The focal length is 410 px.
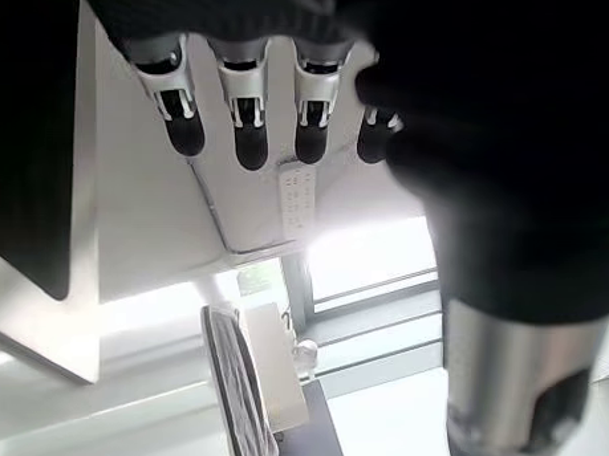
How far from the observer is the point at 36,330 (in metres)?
0.124

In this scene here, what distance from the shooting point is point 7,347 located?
4.26 inches

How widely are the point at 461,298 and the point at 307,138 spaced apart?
12.7 cm

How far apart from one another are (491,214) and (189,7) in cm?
5.8

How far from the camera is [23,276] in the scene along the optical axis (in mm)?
126

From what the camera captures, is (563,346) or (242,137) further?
(242,137)

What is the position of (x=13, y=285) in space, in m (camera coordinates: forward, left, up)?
(0.120, 0.084, -0.017)

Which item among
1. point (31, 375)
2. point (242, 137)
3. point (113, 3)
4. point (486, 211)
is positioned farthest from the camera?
point (242, 137)

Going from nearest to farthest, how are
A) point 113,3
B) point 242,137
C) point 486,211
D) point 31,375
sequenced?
1. point 486,211
2. point 113,3
3. point 31,375
4. point 242,137

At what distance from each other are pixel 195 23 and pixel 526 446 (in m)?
0.092

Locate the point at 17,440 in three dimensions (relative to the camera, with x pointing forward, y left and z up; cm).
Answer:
(10.1, 7.1, -5.3)

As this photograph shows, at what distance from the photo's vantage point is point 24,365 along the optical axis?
113mm

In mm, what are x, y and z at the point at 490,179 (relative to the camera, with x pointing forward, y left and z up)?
(50, -23, 6)

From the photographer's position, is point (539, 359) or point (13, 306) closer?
point (539, 359)

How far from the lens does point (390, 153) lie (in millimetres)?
64

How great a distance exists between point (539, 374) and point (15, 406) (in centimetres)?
12.0

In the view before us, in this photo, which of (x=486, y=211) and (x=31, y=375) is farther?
(x=31, y=375)

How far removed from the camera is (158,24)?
0.250 feet

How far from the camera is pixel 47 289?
139 millimetres

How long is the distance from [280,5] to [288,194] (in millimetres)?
723

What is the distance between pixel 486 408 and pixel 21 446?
0.110 metres

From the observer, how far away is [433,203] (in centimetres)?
5.7

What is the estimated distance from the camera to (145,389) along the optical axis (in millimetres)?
201
